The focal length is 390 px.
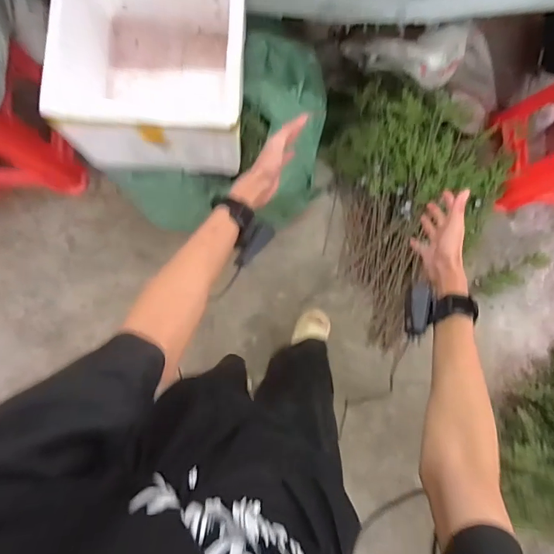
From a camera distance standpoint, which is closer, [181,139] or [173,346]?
[173,346]

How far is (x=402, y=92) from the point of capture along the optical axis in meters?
1.191

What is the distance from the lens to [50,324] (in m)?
1.403

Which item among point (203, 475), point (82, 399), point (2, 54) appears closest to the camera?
point (82, 399)

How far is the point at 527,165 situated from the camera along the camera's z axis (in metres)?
1.279

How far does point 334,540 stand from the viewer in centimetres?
46.2

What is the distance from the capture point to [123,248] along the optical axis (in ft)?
4.685

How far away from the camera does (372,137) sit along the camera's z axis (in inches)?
50.14

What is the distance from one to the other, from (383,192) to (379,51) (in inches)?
18.87

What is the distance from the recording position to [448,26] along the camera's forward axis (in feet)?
3.634

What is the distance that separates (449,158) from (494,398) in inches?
34.84

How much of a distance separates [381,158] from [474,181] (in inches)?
12.42

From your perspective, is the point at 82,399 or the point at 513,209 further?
the point at 513,209

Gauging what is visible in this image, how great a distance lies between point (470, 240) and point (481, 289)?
0.203 metres

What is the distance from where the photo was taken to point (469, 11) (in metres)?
1.019

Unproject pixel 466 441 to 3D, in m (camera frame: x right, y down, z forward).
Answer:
(0.191, 0.165, 0.390)

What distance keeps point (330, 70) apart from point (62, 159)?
101.4 cm

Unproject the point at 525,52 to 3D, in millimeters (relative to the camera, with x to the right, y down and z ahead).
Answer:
(919, -830, 1405)

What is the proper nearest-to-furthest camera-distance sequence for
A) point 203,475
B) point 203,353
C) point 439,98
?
point 203,475 → point 439,98 → point 203,353

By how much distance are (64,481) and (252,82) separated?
111.8 cm

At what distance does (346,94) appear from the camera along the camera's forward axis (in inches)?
51.48

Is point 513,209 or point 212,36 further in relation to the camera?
point 513,209

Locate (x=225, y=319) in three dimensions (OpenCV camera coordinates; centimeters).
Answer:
(-18.5, 15.3, 140.6)
